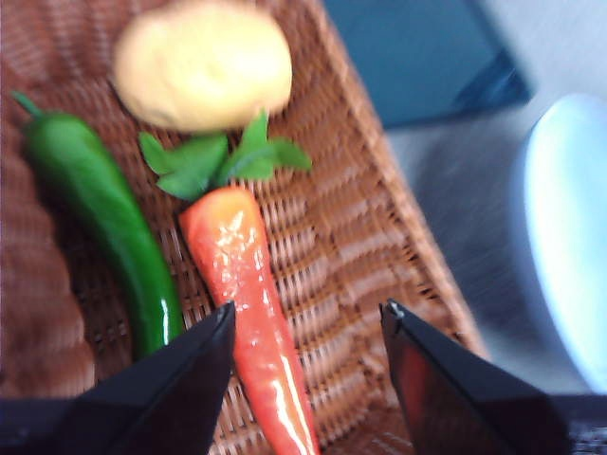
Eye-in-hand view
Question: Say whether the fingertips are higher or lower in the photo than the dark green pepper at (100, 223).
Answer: In the photo, the fingertips appear lower than the dark green pepper at (100, 223).

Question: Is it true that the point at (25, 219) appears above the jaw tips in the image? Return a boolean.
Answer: True.

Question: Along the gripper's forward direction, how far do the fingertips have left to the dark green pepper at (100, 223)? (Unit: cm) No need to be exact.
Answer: It's 7cm.

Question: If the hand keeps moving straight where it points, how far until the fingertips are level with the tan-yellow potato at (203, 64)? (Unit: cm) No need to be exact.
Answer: Around 11cm to go.

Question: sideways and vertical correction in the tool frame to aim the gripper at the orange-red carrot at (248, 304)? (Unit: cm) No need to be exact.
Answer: You'd move 3cm left and 3cm down.

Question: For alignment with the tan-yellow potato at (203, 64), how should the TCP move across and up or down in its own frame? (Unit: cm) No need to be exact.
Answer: Shift 5cm left and 7cm up.

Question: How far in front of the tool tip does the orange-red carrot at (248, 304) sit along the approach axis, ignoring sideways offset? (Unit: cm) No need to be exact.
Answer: 6cm.

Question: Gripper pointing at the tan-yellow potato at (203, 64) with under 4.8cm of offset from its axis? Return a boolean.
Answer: false

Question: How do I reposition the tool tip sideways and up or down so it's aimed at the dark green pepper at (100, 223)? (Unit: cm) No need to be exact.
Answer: Jog 9cm left and 1cm up.

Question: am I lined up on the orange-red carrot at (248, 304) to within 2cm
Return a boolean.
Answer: false

